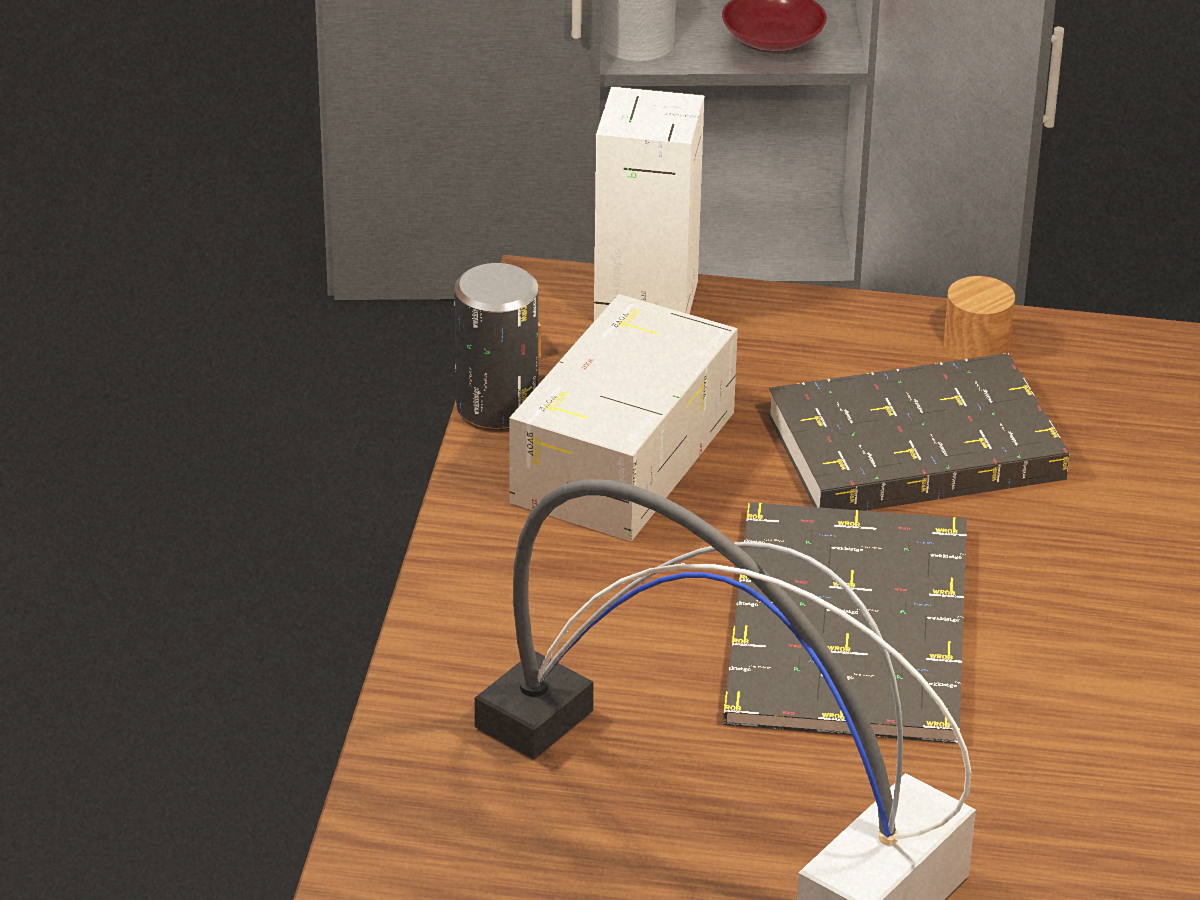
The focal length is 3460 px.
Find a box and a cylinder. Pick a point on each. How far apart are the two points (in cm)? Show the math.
Box: pixel (624, 412), depth ≈ 265.4 cm
Cylinder: pixel (978, 317), depth ≈ 282.8 cm
Offset across the image ≈ 30.1 cm
Depth offset = 282.8 − 265.4 = 17.4 cm
Total distance = √(offset across the image² + depth offset²) = √(30.1² + 17.4²) = 34.8 cm
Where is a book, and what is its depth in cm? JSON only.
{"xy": [896, 592], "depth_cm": 259.6}
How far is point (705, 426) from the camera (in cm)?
274.3
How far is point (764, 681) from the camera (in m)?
2.513
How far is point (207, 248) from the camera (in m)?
4.313
